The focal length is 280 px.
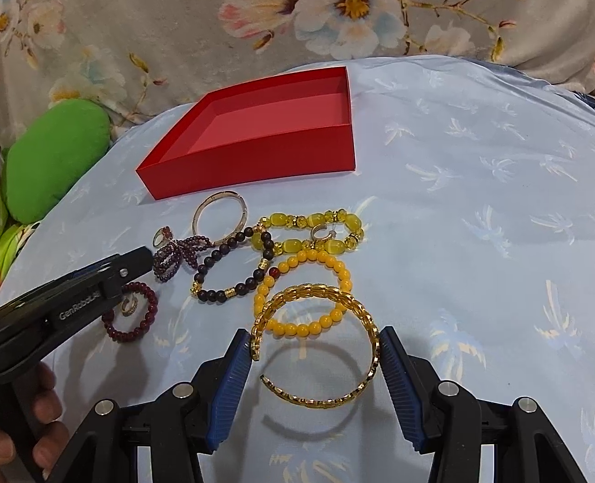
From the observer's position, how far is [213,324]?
178 mm

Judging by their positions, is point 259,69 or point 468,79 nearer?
point 468,79

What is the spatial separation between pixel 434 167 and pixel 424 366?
0.21 m

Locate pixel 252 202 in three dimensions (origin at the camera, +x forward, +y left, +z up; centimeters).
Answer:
(25.3, 4.1, 3.6)

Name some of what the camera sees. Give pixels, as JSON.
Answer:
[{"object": "glossy gold metal chain bangle", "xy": [314, 346]}]

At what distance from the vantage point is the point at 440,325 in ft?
0.46

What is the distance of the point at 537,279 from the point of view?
0.458 ft

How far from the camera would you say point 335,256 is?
192mm

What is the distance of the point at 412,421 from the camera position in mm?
63

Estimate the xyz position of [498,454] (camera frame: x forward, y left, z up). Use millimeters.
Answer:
(48, -57, -60)

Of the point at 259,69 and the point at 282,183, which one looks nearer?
the point at 282,183

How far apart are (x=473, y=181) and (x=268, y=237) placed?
186mm

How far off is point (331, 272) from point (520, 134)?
324 mm

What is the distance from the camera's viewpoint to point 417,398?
6.6 cm

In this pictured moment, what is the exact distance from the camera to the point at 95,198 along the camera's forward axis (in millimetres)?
372

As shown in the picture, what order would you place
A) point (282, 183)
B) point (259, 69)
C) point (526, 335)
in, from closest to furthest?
point (526, 335) < point (282, 183) < point (259, 69)

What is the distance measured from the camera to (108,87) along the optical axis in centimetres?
50.9

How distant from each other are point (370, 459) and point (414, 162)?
0.24 metres
